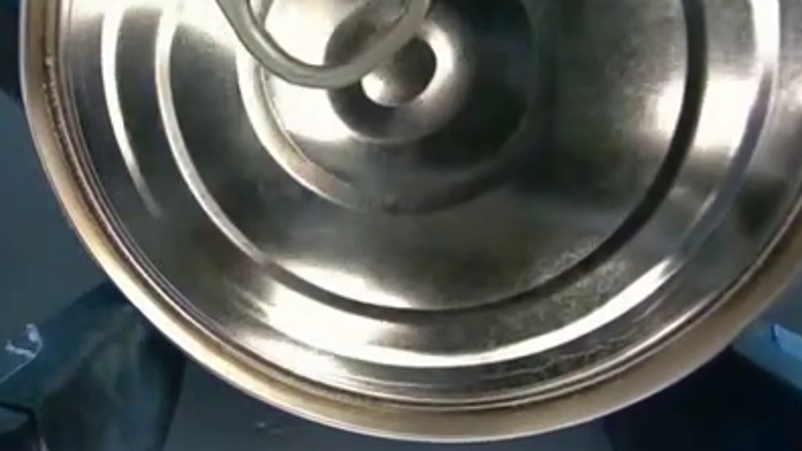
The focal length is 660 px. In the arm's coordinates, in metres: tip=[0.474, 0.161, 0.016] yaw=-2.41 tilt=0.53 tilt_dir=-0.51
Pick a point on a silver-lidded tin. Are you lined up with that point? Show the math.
Silver-lidded tin: at (452, 247)
Spot straight below the gripper: (393, 278)
Error right in the picture ~ 0.010 m
Error up in the picture ~ 0.004 m
Picture right, in the arm's axes = (cos(yaw), sin(yaw)) = (cos(-2.41), sin(-2.41)) = (-0.744, -0.668)
Picture up, in the arm's axes = (-sin(yaw), cos(yaw)) = (0.668, -0.744)
Move = error right * picture right + error up * picture up = 0.010 * (-0.744, -0.668) + 0.004 * (0.668, -0.744) = (-0.005, -0.010) m
Target = tip + move = (0.474, 0.161) + (-0.005, -0.010) = (0.469, 0.151) m
Length of the move = sqrt((-0.005)**2 + (-0.010)**2) = 0.011 m
Lined up (within 0.02 m)? 0.011 < 0.02, so yes
